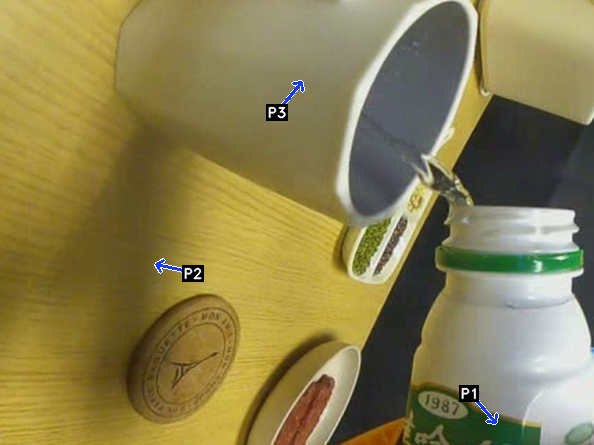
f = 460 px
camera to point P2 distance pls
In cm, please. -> 22.4 centimeters.
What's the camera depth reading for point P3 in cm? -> 10.5 centimeters.
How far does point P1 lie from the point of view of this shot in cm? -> 8.7 centimeters.
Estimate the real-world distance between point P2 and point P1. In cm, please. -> 18.1 centimeters.
